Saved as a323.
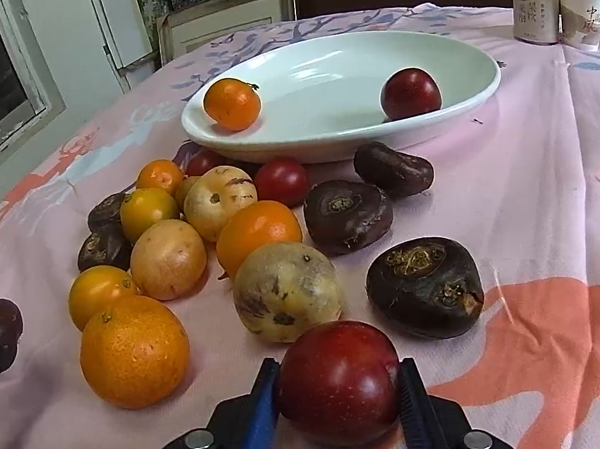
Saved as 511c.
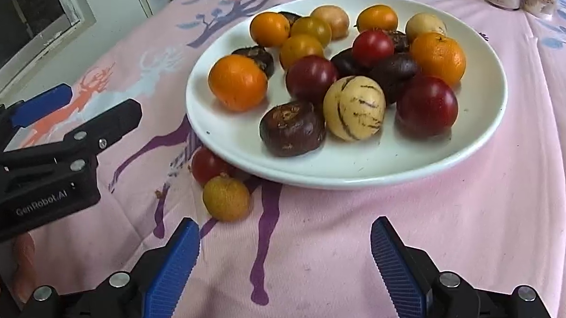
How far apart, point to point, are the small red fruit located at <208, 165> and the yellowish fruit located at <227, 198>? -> 3.1 cm.
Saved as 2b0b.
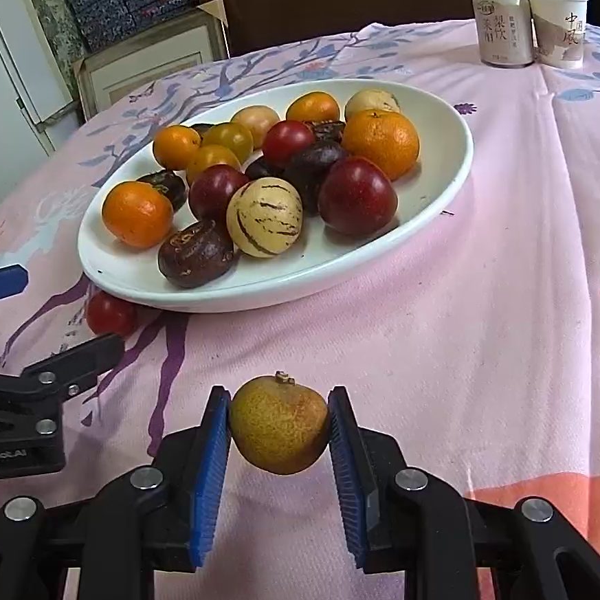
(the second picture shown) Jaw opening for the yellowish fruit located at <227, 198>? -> 2.9 cm.
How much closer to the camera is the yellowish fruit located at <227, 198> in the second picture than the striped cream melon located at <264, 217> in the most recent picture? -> 3.8 cm.
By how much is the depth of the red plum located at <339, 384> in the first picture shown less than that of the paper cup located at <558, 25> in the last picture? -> 19.7 cm.
